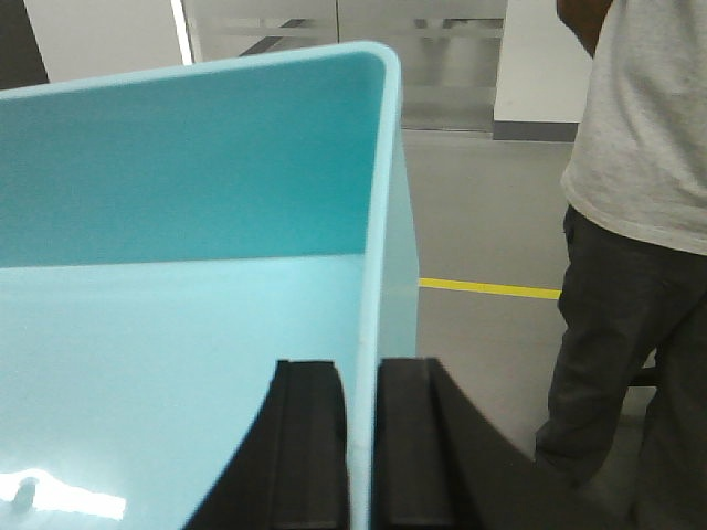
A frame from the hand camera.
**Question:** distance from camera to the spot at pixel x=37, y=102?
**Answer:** 8.1 in

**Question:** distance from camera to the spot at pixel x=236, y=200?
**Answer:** 8.9 in

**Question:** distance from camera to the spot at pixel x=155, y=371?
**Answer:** 9.5 in

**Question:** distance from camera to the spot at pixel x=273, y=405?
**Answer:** 3.7 in

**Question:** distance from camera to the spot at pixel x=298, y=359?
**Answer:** 9.0 in

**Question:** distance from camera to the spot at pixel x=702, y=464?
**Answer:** 36.6 in

